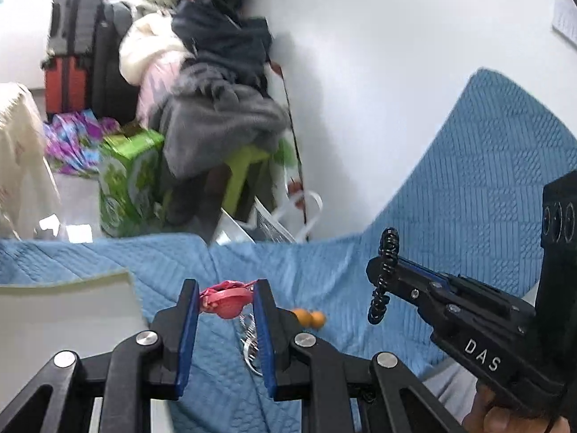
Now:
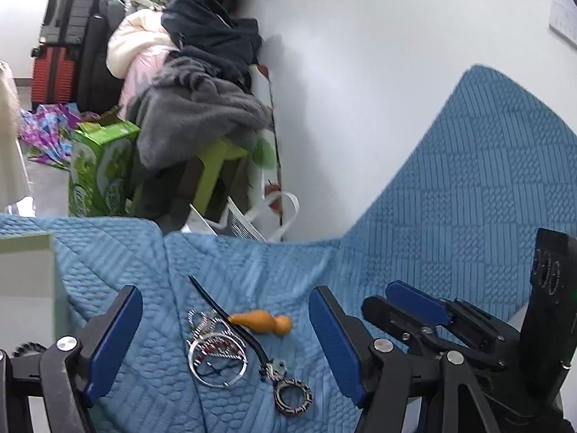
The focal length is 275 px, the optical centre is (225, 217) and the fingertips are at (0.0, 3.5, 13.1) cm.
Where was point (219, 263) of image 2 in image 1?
[260, 269]
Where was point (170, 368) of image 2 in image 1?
[230, 364]
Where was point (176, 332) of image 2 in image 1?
[232, 334]
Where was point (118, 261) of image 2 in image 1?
[173, 277]
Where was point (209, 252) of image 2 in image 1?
[250, 260]
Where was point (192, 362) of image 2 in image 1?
[248, 357]
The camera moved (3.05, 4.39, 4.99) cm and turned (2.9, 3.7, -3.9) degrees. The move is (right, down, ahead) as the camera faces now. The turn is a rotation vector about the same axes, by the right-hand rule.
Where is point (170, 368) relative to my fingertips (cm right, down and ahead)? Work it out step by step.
Same point in image 1: (230, 364)
Lens distortion: too large to triangulate
Estimated depth: about 24.9 cm
Right of the camera: about -5.7 cm
Down from the camera: about 15.6 cm
From the fingertips = (right, down, depth) - fingertips = (-5.7, 15.6, 24.9) - (0.0, 3.5, 13.1) = (-5.7, 12.1, 11.8) cm
If I closed now, would that point be between the fingertips? no
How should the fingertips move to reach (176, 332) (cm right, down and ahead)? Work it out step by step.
Same point in image 1: (232, 334)
Lens distortion: too large to triangulate
Estimated depth: about 28.3 cm
Right of the camera: about -5.4 cm
Down from the camera: about 12.8 cm
From the fingertips = (right, down, depth) - fingertips = (-5.4, 12.8, 28.3) - (0.0, 3.5, 13.1) = (-5.4, 9.3, 15.2) cm
If I closed now, would that point be between the fingertips? no
